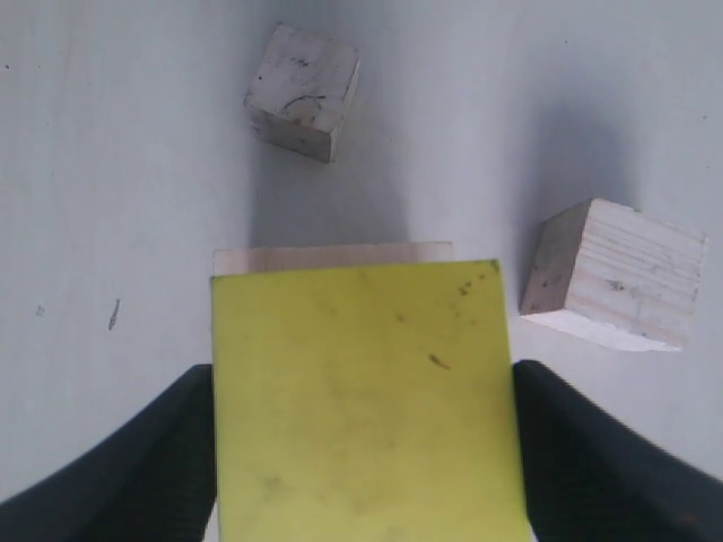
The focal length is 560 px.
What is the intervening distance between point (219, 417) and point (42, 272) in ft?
0.634

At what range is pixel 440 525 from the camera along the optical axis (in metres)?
0.063

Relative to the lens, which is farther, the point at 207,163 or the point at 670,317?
the point at 207,163

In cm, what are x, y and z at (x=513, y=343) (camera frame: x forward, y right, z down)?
(26.1, 7.2, 4.4)

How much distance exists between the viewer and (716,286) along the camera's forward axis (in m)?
0.274

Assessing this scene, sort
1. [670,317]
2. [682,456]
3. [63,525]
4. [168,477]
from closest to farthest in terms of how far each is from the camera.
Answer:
[63,525]
[168,477]
[670,317]
[682,456]

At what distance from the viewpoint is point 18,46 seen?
0.883ft

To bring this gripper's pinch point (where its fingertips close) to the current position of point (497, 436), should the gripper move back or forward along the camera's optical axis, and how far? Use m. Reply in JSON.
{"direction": "back", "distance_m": 0.018}

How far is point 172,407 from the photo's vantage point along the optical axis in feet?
0.314

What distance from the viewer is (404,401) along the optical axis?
101 millimetres

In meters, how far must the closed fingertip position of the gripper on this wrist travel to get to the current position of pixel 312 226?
0.153

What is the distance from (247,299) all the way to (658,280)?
0.179 metres

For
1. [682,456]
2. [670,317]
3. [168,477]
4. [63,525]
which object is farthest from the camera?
[682,456]

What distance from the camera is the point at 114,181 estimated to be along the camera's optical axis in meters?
0.262

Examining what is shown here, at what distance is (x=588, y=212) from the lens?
0.223 metres

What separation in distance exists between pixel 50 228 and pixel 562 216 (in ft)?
0.757

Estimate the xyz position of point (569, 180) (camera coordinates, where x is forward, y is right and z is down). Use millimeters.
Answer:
(277, 104, -34)

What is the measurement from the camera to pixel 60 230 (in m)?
0.256

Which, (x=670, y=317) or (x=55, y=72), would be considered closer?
(x=670, y=317)

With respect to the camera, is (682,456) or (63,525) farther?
(682,456)

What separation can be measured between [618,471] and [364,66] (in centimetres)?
24.1

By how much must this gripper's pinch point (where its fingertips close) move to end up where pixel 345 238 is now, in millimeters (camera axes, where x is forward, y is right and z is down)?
(145, -9, -39)

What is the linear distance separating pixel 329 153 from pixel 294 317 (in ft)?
0.528

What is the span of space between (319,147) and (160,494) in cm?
18.8

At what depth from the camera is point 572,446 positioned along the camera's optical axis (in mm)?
86

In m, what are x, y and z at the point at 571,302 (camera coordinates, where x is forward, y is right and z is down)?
(0.216, 0.081, 0.020)

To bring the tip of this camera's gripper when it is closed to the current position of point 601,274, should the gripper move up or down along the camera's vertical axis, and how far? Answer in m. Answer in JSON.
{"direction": "up", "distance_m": 0.024}
